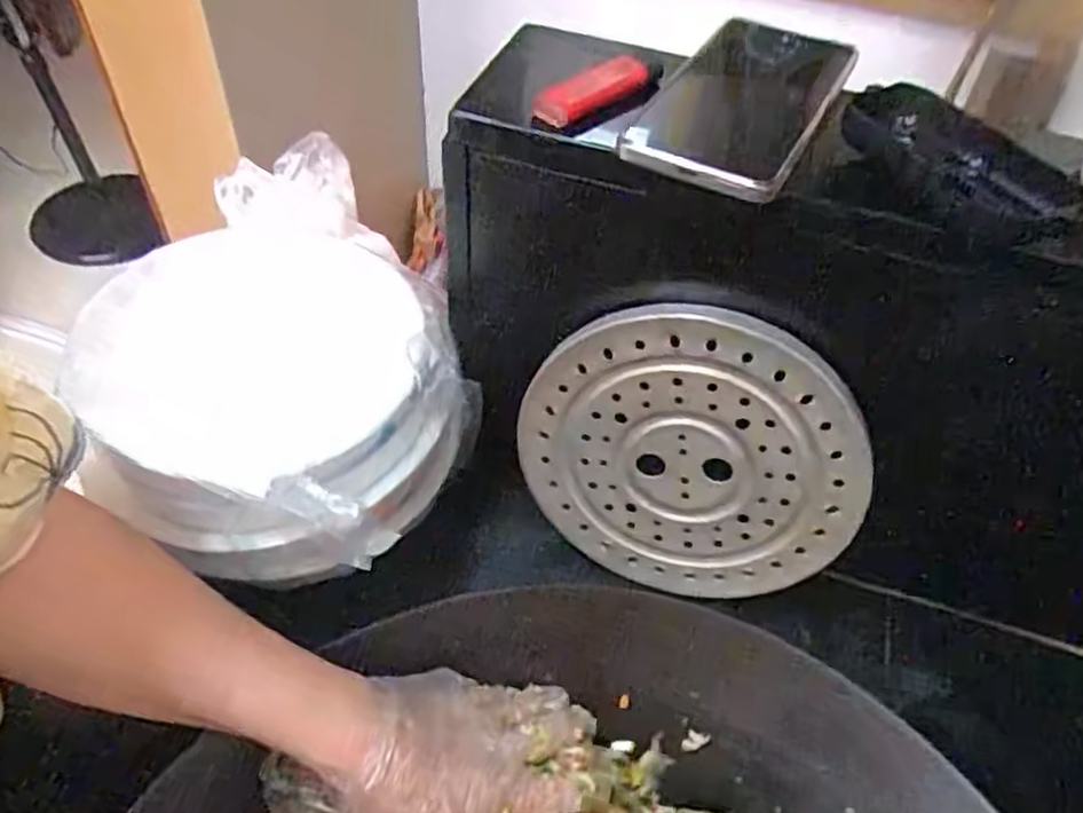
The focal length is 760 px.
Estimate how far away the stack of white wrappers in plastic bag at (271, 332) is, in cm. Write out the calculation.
Edge pixels: (96, 503), (385, 240)
Actual size ≈ 24.3 cm
Size in the image = √((385 − 96)² + (503 − 240)²) = 391 px
Distance from the camera = focal length × actual size / size in the image = 760 × 24.3 / 391 = 47.2 cm
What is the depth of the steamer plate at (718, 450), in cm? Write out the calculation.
Edge pixels: (518, 450), (872, 450)
Actual size ≈ 21.4 cm
Size in the image = 872 − 518 = 354 px
Distance from the camera = focal length × actual size / size in the image = 760 × 21.4 / 354 = 45.9 cm
